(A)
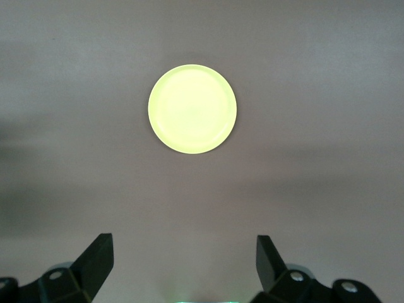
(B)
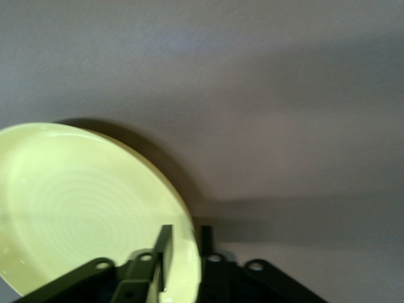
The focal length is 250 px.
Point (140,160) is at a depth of 149 millimeters.
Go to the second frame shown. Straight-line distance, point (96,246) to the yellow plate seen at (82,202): 40 millimeters.
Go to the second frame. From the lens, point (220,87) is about 139 millimeters away.
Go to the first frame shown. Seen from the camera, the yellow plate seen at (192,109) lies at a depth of 524 millimeters.
